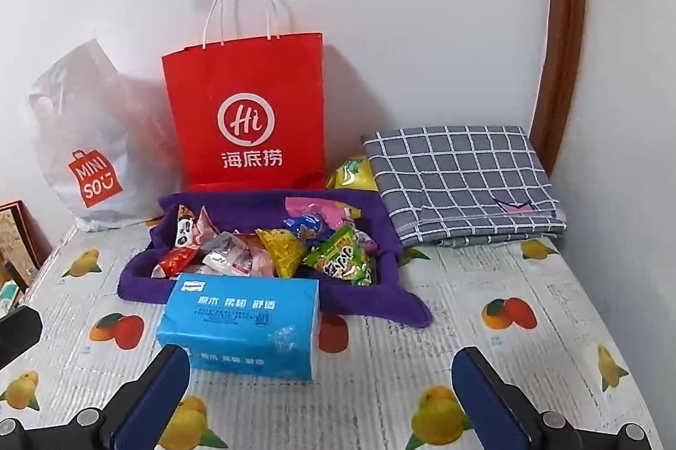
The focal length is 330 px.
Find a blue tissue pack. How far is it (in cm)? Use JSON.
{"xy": [247, 325], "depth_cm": 29.2}
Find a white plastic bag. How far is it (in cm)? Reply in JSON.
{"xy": [107, 156], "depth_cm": 41.6}
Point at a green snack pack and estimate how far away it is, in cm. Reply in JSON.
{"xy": [340, 257], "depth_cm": 38.2}
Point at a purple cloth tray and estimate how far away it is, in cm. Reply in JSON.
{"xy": [244, 212], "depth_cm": 51.9}
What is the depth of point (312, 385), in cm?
30.8
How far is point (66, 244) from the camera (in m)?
0.486
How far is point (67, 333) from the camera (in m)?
0.340
